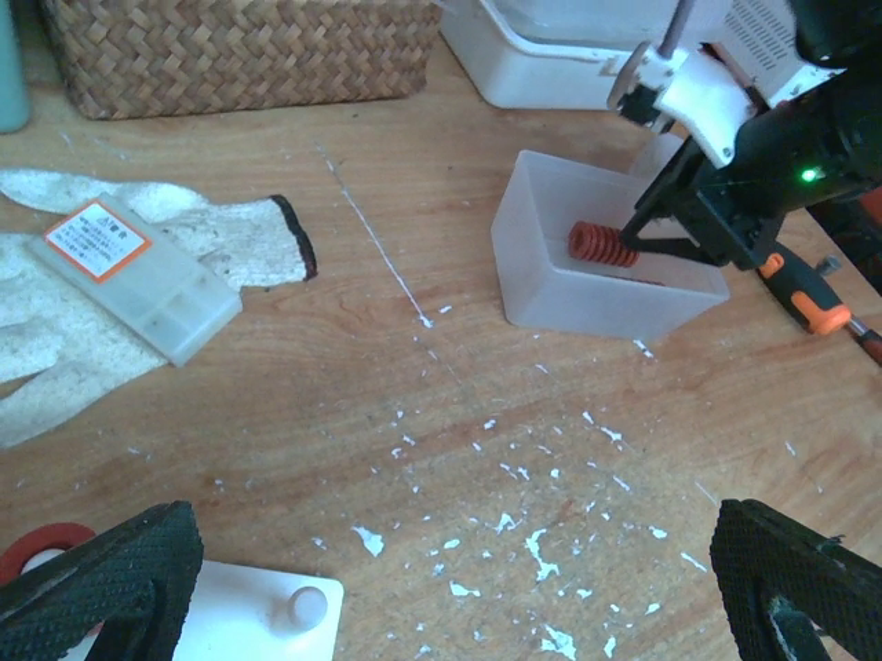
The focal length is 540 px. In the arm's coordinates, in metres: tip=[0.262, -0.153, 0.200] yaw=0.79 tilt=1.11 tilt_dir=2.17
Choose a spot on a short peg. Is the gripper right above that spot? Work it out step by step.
Short peg: at (306, 601)
Where the gripper would land: (319, 639)
Offset right in the image ≈ -0.013 m
Offset up in the image ≈ 0.004 m
Image right, in the arm's axes = (cos(yaw), sin(yaw)) = (cos(0.79), sin(0.79)) = (0.704, 0.710)
Image up, in the arm's axes = (-sin(yaw), cos(yaw)) = (-0.710, 0.704)
Move = offset right * image right + offset up * image up = -0.013 * (0.704, 0.710) + 0.004 * (-0.710, 0.704) = (-0.012, -0.006) m
Target = tip + move = (0.262, -0.153) + (-0.012, -0.006) = (0.250, -0.159) m
Distance to move = sqrt((-0.012)^2 + (-0.006)^2) = 0.013 m
Lined up (within 0.02 m)? 0.013 < 0.02, so yes
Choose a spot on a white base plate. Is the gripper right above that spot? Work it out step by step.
White base plate: at (262, 606)
Where the gripper would land: (319, 639)
Offset right in the image ≈ -0.026 m
Offset up in the image ≈ 0.011 m
Image right, in the arm's axes = (cos(yaw), sin(yaw)) = (cos(0.79), sin(0.79)) = (0.704, 0.710)
Image up, in the arm's axes = (-sin(yaw), cos(yaw)) = (-0.710, 0.704)
Move = offset right * image right + offset up * image up = -0.026 * (0.704, 0.710) + 0.011 * (-0.710, 0.704) = (-0.026, -0.011) m
Target = tip + move = (0.262, -0.153) + (-0.026, -0.011) = (0.236, -0.164) m
Distance to move = sqrt((-0.026)^2 + (-0.011)^2) = 0.028 m
Lined up (within 0.02 m)? 0.028 >= 0.02, so no
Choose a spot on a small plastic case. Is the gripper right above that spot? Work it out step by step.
Small plastic case: at (138, 276)
Where the gripper would land: (319, 639)
Offset right in the image ≈ -0.117 m
Offset up in the image ≈ 0.157 m
Image right, in the arm's axes = (cos(yaw), sin(yaw)) = (cos(0.79), sin(0.79)) = (0.704, 0.710)
Image up, in the arm's axes = (-sin(yaw), cos(yaw)) = (-0.710, 0.704)
Move = offset right * image right + offset up * image up = -0.117 * (0.704, 0.710) + 0.157 * (-0.710, 0.704) = (-0.194, 0.027) m
Target = tip + move = (0.262, -0.153) + (-0.194, 0.027) = (0.068, -0.126) m
Distance to move = sqrt((-0.194)^2 + 0.027^2) = 0.196 m
Lined up (within 0.02 m)? 0.196 >= 0.02, so no
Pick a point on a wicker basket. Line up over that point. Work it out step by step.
Wicker basket: at (234, 50)
Where the gripper would land: (319, 639)
Offset right in the image ≈ -0.110 m
Offset up in the image ≈ 0.326 m
Image right, in the arm's axes = (cos(yaw), sin(yaw)) = (cos(0.79), sin(0.79)) = (0.704, 0.710)
Image up, in the arm's axes = (-sin(yaw), cos(yaw)) = (-0.710, 0.704)
Move = offset right * image right + offset up * image up = -0.110 * (0.704, 0.710) + 0.326 * (-0.710, 0.704) = (-0.309, 0.151) m
Target = tip + move = (0.262, -0.153) + (-0.309, 0.151) = (-0.047, -0.002) m
Distance to move = sqrt((-0.309)^2 + 0.151^2) = 0.344 m
Lined up to begin with (within 0.02 m)? 0.344 >= 0.02, so no
